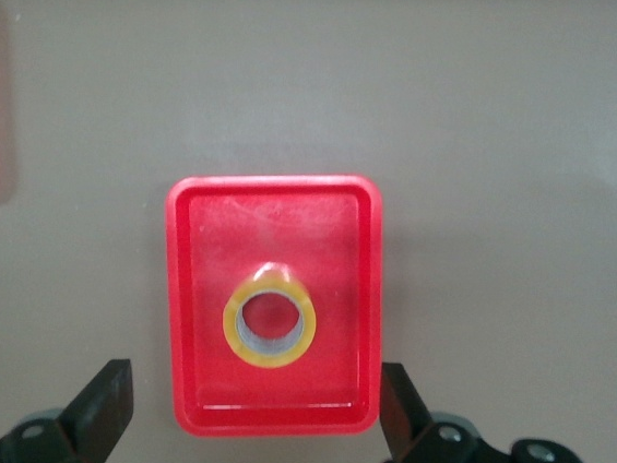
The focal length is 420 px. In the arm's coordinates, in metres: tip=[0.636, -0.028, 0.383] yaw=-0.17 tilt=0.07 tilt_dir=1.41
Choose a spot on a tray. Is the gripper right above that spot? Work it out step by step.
Tray: pixel (209, 239)
Going straight down, the gripper lands at: (278, 250)
Gap right in the picture ~ -0.089 m
Gap up in the picture ~ 0.016 m
Picture right, in the arm's axes = (cos(yaw), sin(yaw)) = (cos(-0.17), sin(-0.17)) = (0.986, -0.169)
Picture up, in the arm's axes = (-sin(yaw), cos(yaw)) = (0.169, 0.986)
Move = gap right * picture right + gap up * picture up = -0.089 * (0.986, -0.169) + 0.016 * (0.169, 0.986) = (-0.085, 0.031) m
Goal = tip + move = (0.636, -0.028) + (-0.085, 0.031) = (0.551, 0.003) m
Distance to move = sqrt((-0.085)**2 + 0.031**2) = 0.090 m
Lined up (within 0.02 m)? 0.090 >= 0.02, so no
